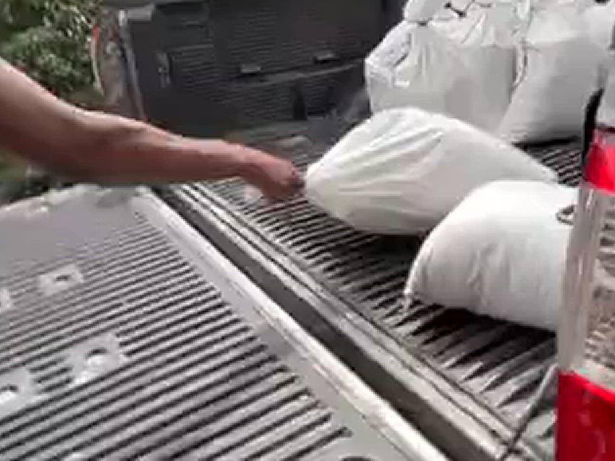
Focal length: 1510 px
Seen from the camera, the white sandbag seen at 410,171 lies at a depth of 2.94 m.
